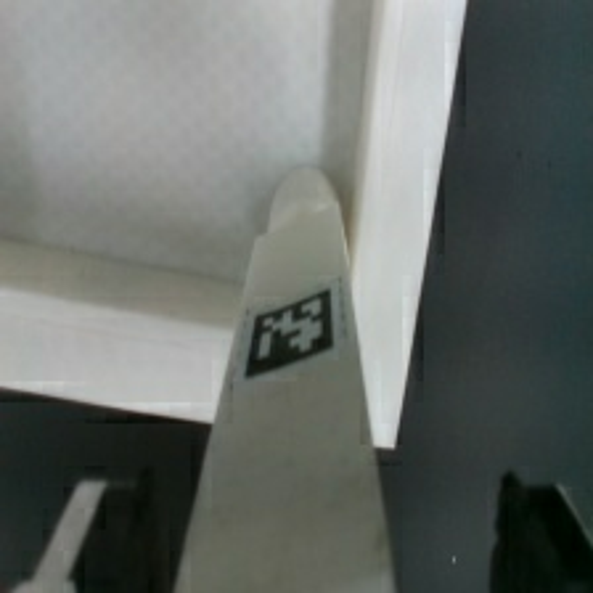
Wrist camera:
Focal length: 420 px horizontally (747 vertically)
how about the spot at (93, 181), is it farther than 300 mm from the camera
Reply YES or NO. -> NO
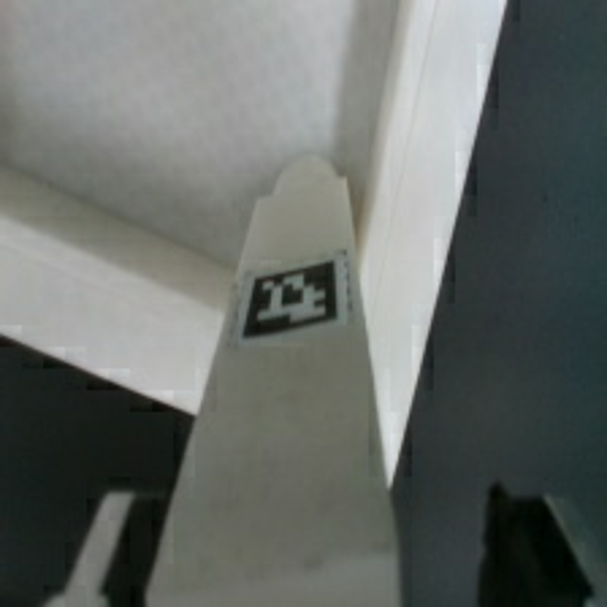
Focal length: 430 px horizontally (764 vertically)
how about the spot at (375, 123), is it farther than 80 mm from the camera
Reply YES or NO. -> YES
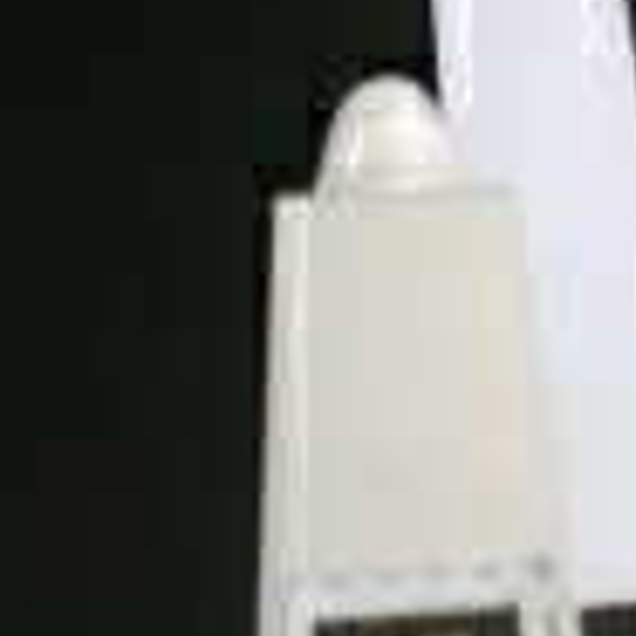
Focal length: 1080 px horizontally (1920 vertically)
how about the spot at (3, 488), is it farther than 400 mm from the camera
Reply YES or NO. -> NO
